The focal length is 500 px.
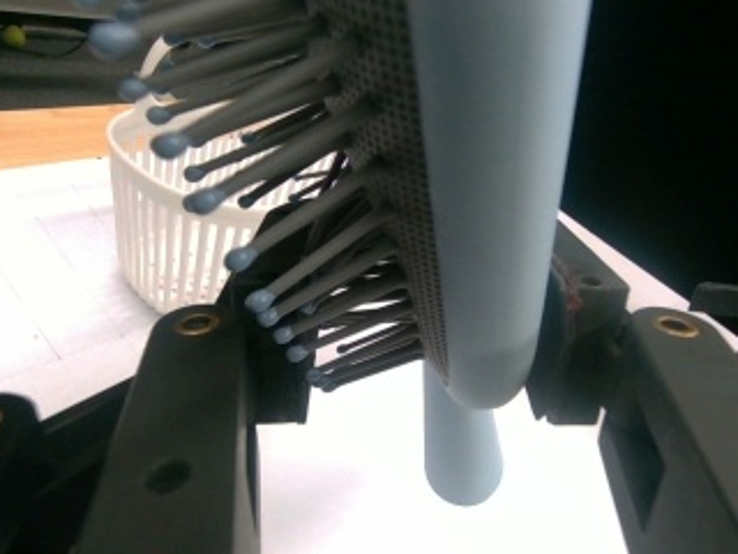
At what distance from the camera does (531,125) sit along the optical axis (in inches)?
2.12

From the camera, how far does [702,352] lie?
7.1 cm

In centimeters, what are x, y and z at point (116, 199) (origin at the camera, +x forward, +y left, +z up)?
(24.4, 12.2, 3.7)

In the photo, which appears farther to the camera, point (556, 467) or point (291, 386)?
point (556, 467)

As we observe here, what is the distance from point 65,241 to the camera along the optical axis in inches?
11.63

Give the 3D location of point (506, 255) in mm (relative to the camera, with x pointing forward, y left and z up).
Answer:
(65, -18, 3)

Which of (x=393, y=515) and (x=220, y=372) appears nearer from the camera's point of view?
(x=220, y=372)

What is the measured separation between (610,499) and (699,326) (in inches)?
10.37

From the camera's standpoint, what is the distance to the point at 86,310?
0.876 feet

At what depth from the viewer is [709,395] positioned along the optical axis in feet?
0.205

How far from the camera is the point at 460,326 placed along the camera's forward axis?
75 millimetres

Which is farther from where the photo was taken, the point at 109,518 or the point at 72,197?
the point at 72,197

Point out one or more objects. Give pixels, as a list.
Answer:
- bristles [275,231]

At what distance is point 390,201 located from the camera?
69 mm

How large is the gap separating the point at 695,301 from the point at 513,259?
392 millimetres

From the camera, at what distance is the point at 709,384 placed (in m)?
0.064

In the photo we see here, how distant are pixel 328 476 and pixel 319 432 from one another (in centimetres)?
2.4
